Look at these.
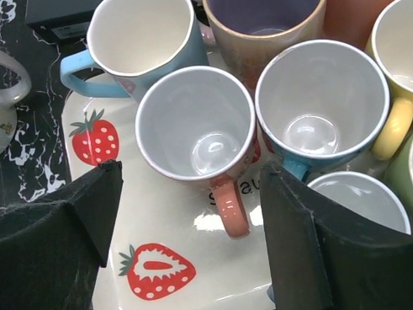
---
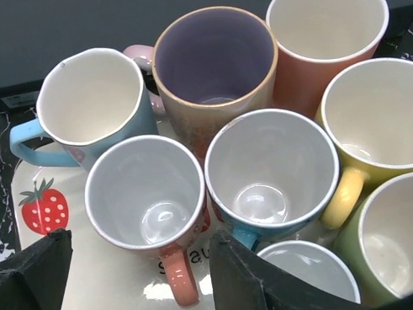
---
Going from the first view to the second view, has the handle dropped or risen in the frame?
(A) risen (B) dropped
(B)

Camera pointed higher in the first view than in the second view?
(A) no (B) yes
(A)

